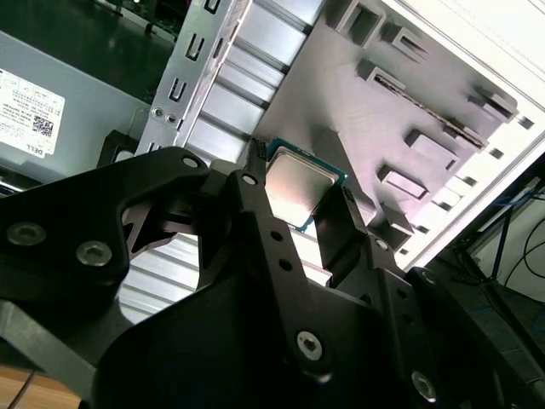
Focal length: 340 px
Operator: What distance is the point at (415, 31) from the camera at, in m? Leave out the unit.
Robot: 0.298
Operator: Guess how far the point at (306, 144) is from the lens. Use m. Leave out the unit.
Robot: 0.357
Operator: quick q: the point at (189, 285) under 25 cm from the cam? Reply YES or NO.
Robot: NO
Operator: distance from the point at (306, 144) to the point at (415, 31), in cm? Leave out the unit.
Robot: 14.2
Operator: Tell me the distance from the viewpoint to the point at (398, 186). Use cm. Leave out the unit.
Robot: 37.4
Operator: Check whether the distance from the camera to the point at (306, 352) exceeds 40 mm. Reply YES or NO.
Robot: YES
